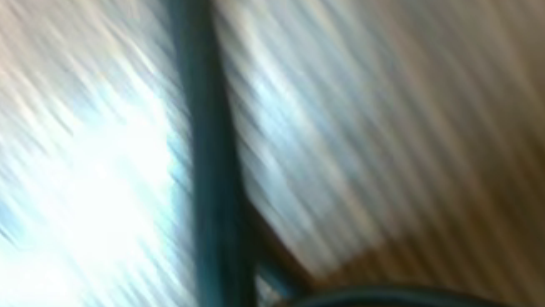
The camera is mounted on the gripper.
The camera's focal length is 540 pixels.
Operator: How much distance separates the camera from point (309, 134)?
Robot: about 8.6 cm
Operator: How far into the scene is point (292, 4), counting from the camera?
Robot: about 8.2 cm
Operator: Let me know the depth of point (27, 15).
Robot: about 9.7 cm
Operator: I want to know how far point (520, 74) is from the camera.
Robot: about 7.4 cm
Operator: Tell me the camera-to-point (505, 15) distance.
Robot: about 7.3 cm
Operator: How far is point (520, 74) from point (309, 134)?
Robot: about 3.2 cm
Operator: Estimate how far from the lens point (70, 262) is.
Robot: about 10.7 cm
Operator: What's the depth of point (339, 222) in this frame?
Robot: about 8.8 cm
